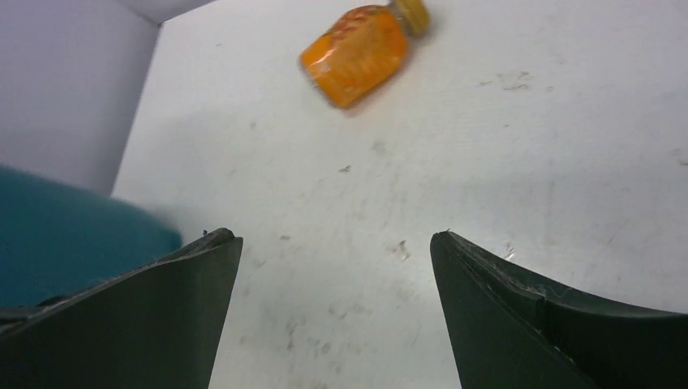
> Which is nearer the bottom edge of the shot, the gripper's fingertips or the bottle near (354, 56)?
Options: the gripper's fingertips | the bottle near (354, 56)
the gripper's fingertips
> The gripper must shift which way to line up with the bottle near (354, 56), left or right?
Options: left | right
right
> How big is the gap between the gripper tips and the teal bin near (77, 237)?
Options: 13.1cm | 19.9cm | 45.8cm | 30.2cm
30.2cm
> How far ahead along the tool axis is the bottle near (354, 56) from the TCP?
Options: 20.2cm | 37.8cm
20.2cm
